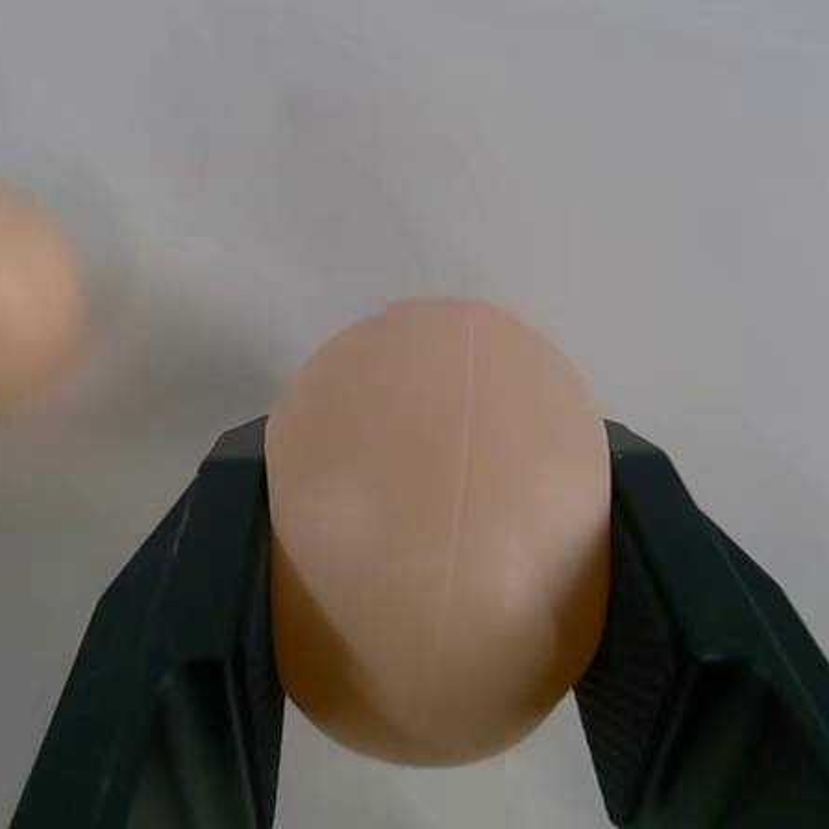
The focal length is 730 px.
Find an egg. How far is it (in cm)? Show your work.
Pixel: (437, 445)
Edge pixels: (438, 298), (438, 765)
Apparent size = 765 - 298 = 467 px
Physical size ≈ 4.6 cm
Distance from the camera = focal length * physical size / apparent size = 730 * 4.6 / 467 = 7.2 cm
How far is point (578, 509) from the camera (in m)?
0.067
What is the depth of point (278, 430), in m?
0.073
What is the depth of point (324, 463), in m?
0.068
